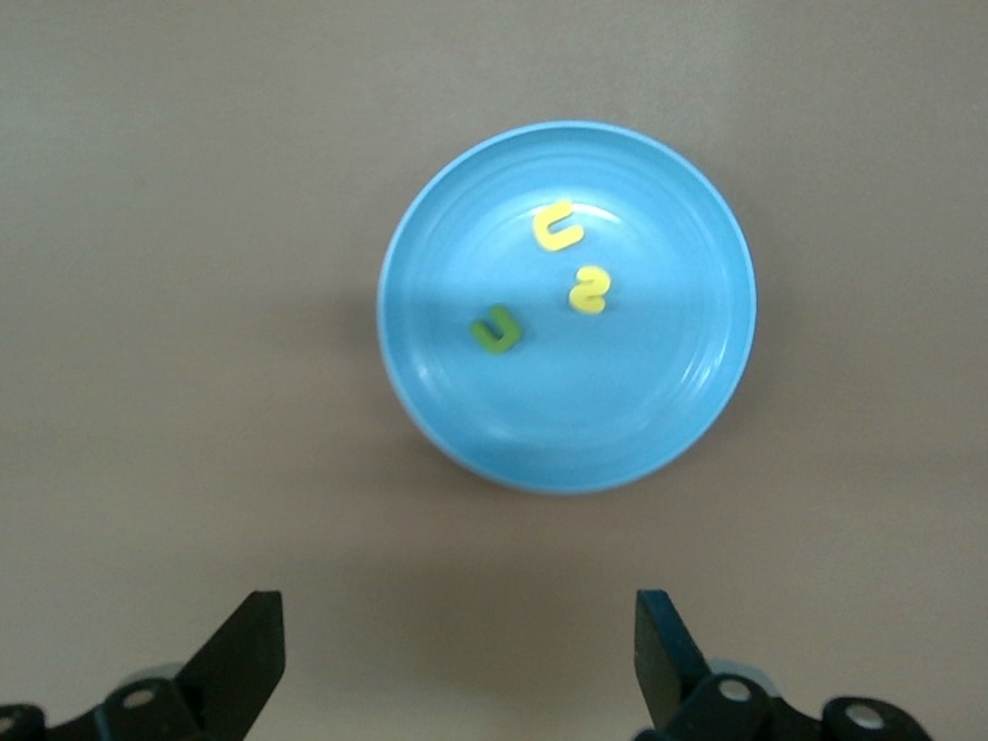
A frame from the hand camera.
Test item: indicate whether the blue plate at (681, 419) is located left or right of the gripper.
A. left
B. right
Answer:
B
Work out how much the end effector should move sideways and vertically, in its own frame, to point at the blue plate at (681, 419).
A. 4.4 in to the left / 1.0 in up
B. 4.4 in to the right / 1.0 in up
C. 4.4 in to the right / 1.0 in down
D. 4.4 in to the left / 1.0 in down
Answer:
B
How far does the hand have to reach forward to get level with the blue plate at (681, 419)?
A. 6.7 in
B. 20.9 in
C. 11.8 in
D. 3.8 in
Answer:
A
